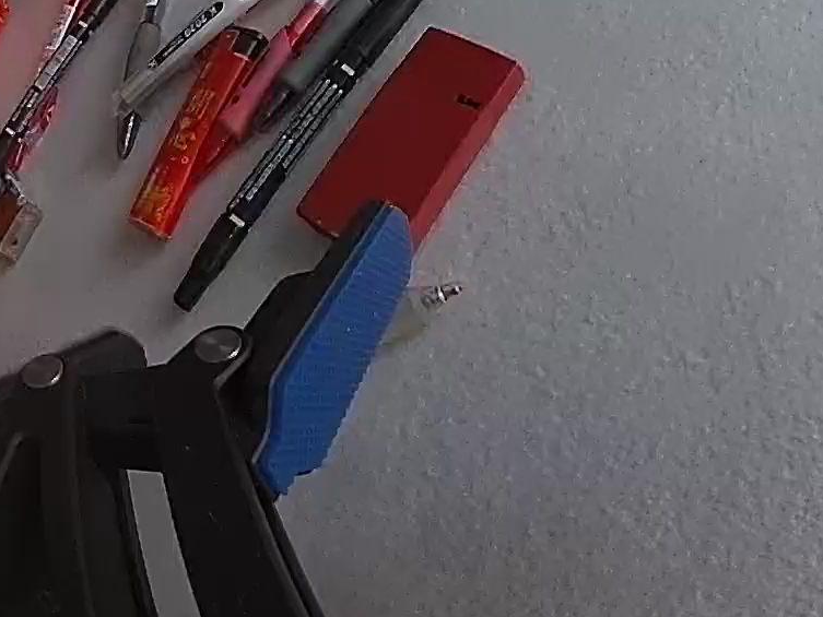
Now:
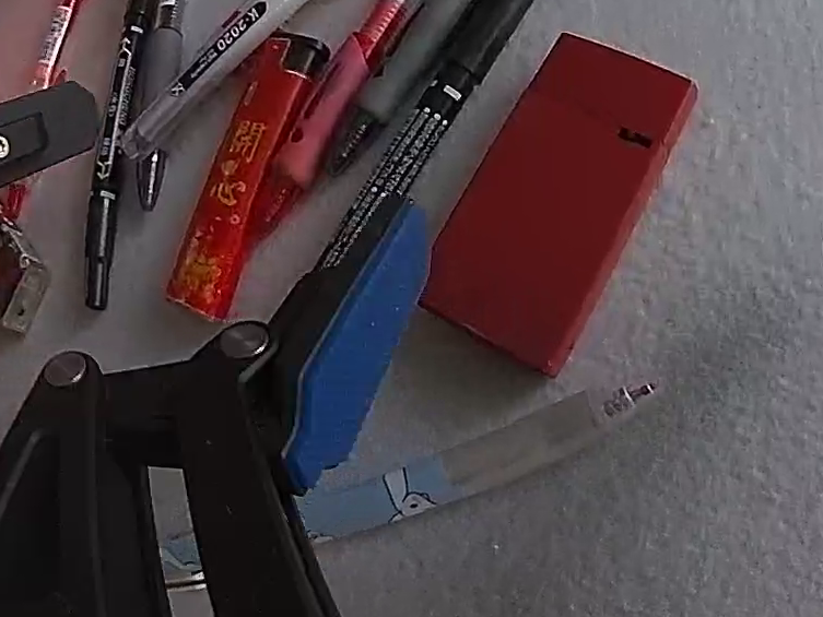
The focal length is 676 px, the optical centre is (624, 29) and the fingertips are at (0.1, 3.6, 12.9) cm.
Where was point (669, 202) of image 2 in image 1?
[494, 155]
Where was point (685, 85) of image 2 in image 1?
[512, 66]
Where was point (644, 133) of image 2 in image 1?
[475, 99]
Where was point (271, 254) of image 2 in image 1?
[210, 188]
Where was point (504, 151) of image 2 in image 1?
[375, 111]
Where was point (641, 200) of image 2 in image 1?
[468, 150]
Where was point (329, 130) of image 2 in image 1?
[259, 97]
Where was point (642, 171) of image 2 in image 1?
[468, 127]
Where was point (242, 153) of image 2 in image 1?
[195, 112]
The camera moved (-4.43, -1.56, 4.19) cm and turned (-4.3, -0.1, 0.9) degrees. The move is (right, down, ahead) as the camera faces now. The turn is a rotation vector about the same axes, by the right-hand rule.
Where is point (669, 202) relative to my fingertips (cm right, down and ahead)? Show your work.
Match in image 1: (494, 155)
Lens distortion: small
With the camera's turn undone = (494, 155) rotated by (4.3, 0.1, -0.9) degrees = (498, 105)
Shift in x = 498 − 669 = -171 px
Pixels from centre = 498 − 624 = -126 px
Depth = (focal length × move right − pixels from centre × move ahead) ÷ shift = (676 × (-4.43) − (-126) × 4.19) ÷ (-171) = (-2994.68 − (-527.94)) ÷ (-171) = -2466.74 ÷ (-171) = 14.4 cm
Right of the camera = (x − centre x) × depth ÷ focal length = (669 − 624) × 14.4 ÷ 676 = 1.0 cm
Down from the camera = (y − centre y) × depth ÷ focal length = (202 − 29) × 14.4 ÷ 676 = 3.7 cm
From the fingertips = (right, down, depth) − fingertips = (1.0, 3.7, 14.4) − (0.1, 3.6, 12.9) = (0.9, 0.1, 1.5) cm
Between the fingers? maybe
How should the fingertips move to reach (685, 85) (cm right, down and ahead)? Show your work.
Match in image 1: (512, 66)
Lens distortion: small
With the camera's turn undone = (512, 66) rotated by (4.3, 0.1, -0.9) degrees = (514, 17)
Shift in x = 514 − 685 = -171 px
Pixels from centre = 514 − 624 = -110 px
Depth = (focal length × move right − pixels from centre × move ahead) ÷ shift = (676 × (-4.43) − (-110) × 4.19) ÷ (-171) = (-2994.68 − (-460.9)) ÷ (-171) = -2533.78 ÷ (-171) = 14.8 cm
Right of the camera = (x − centre x) × depth ÷ focal length = (685 − 624) × 14.8 ÷ 676 = 1.3 cm
Down from the camera = (y − centre y) × depth ÷ focal length = (85 − 29) × 14.8 ÷ 676 = 1.2 cm
From the fingertips = (right, down, depth) − fingertips = (1.3, 1.2, 14.8) − (0.1, 3.6, 12.9) = (1.2, -2.4, 1.9) cm
Between the fingers? no
